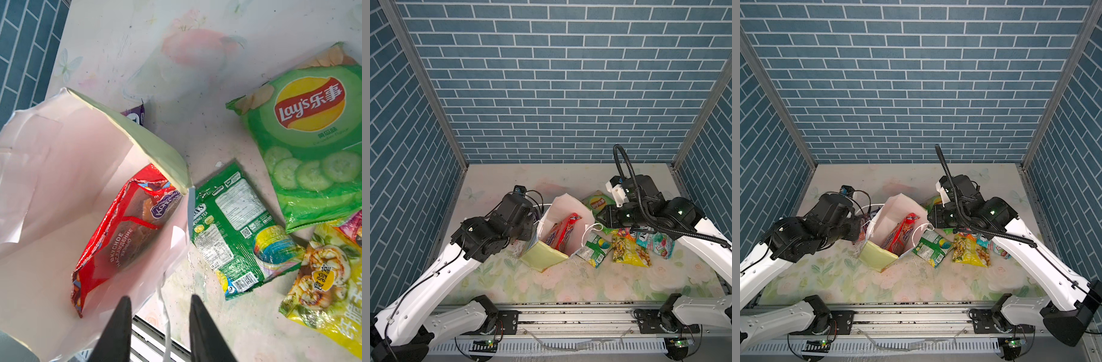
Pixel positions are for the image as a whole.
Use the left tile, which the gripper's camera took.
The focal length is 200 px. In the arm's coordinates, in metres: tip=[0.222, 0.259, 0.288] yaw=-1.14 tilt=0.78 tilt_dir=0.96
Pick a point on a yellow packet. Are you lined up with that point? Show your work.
Yellow packet: pixel (344, 301)
Where the gripper would land if lowered straight down: (229, 252)
Offset right in the image ≈ 0.131 m
Offset up in the image ≈ -0.045 m
Image right, in the arm's axes = (cos(yaw), sin(yaw)) = (cos(-1.14), sin(-1.14)) = (0.418, -0.909)
Image up, in the arm's axes = (-sin(yaw), cos(yaw)) = (0.909, 0.418)
Move = offset right × image right + offset up × image up = 0.131 × (0.418, -0.909) + (-0.045) × (0.909, 0.418) = (0.014, -0.138) m
Target = tip + move = (0.222, 0.259) + (0.014, -0.138) = (0.236, 0.121) m
Length of the move = √(0.014² + (-0.138)²) = 0.139 m
Lined up (within 0.02 m)? 0.139 ≥ 0.02, so no
